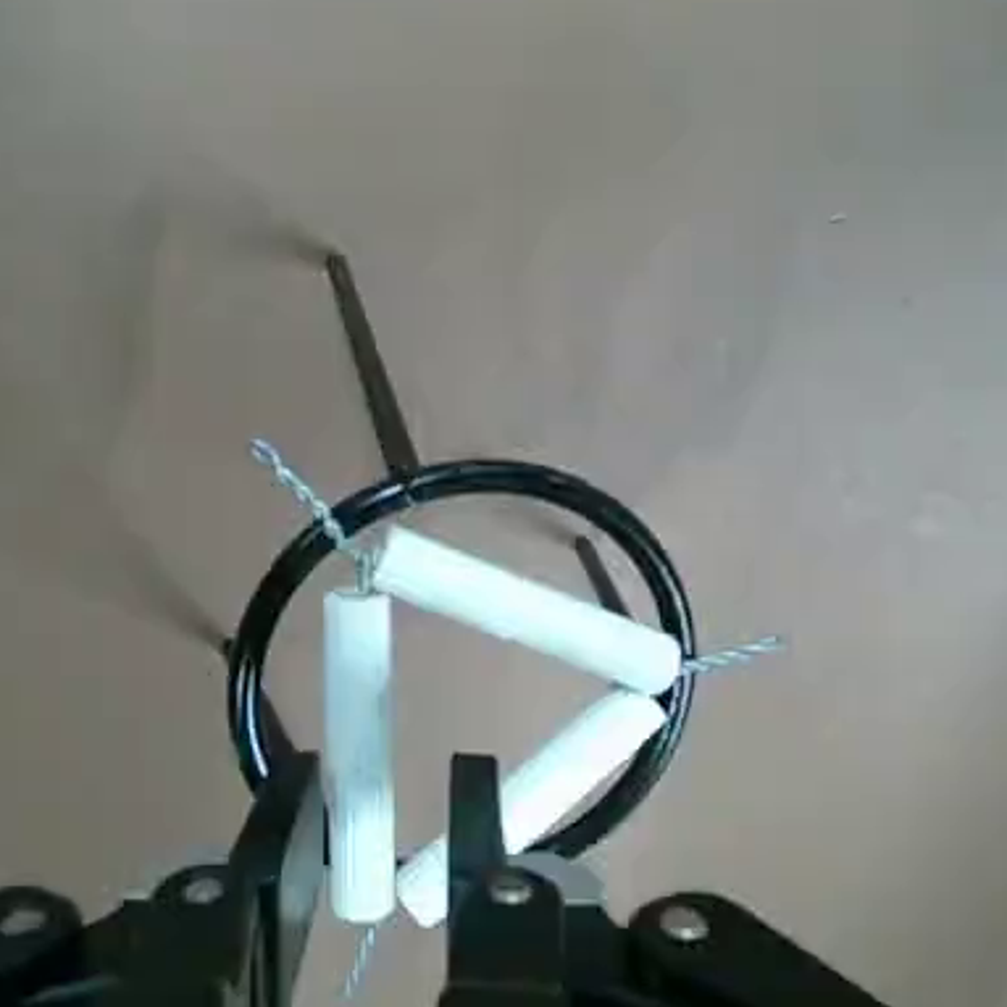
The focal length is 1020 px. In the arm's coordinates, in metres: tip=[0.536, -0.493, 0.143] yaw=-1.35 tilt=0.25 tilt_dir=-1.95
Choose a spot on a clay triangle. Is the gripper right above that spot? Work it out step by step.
Clay triangle: pixel (482, 690)
Going straight down, the gripper lands at: (389, 809)
Gap right in the picture ≈ 0.049 m
Gap up in the picture ≈ -0.058 m, ignoring height (the point only appears above the landing spot because of the viewpoint)
Picture right, in the arm's axes = (cos(yaw), sin(yaw)) = (cos(-1.35), sin(-1.35)) = (0.219, -0.976)
Picture up, in the arm's axes = (-sin(yaw), cos(yaw)) = (0.976, 0.219)
Move = gap right * picture right + gap up * picture up = 0.049 * (0.219, -0.976) + (-0.058) * (0.976, 0.219) = (-0.046, -0.061) m
New position = tip + move = (0.536, -0.493) + (-0.046, -0.061) = (0.490, -0.554) m
Distance to move = sqrt((-0.046)^2 + (-0.061)^2) = 0.076 m
Lined up (within 0.02 m)? 0.076 >= 0.02, so no
